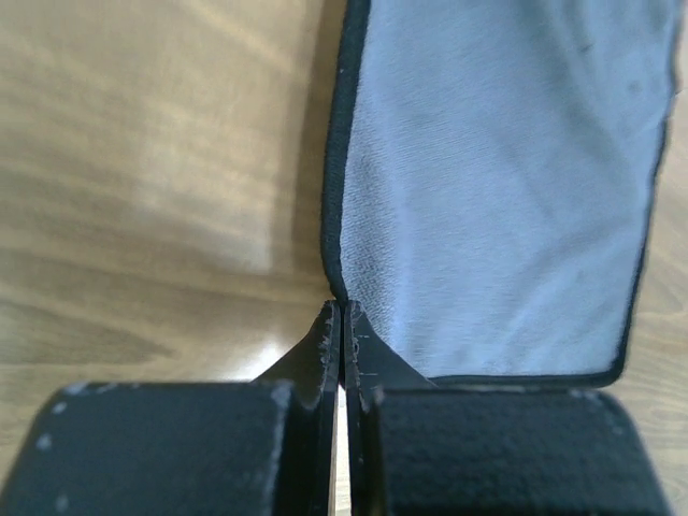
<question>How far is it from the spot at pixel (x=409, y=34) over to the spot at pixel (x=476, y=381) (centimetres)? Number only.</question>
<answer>16.2</answer>
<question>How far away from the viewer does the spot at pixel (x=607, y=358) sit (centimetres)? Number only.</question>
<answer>29.3</answer>
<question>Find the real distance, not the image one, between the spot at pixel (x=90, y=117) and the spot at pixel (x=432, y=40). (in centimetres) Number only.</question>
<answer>13.4</answer>
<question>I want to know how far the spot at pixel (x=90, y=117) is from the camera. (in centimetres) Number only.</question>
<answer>12.3</answer>
